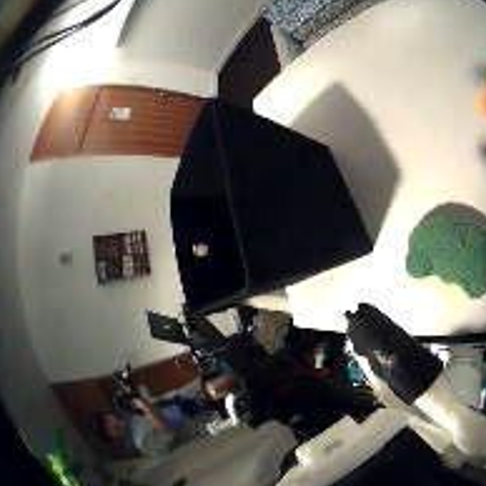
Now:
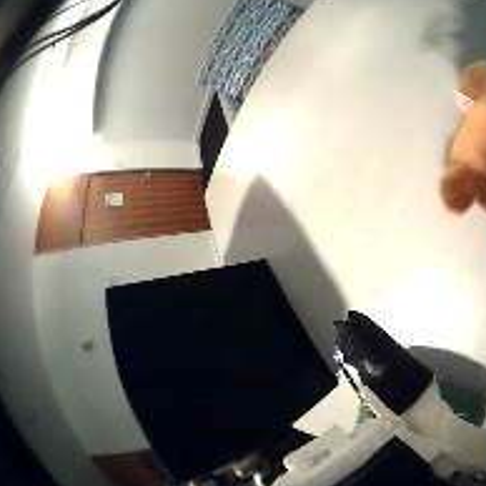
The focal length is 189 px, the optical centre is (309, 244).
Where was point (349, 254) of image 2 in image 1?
[410, 139]
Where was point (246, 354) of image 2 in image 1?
[319, 190]
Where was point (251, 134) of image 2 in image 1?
[334, 55]
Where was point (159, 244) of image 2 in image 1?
[156, 162]
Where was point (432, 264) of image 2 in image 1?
[463, 150]
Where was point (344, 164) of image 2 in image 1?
[417, 88]
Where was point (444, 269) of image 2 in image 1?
[470, 154]
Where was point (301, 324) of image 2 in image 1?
[350, 196]
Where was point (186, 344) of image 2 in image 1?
[280, 158]
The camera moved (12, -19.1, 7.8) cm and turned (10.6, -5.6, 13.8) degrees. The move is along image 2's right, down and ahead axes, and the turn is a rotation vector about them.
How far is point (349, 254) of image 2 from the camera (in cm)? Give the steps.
Match in image 1: (410, 139)
Lens distortion: too large to triangulate
Depth ≈ 23.3 cm
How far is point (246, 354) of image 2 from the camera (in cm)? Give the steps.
Match in image 1: (319, 190)
Lens distortion: too large to triangulate
Depth ≈ 23.4 cm
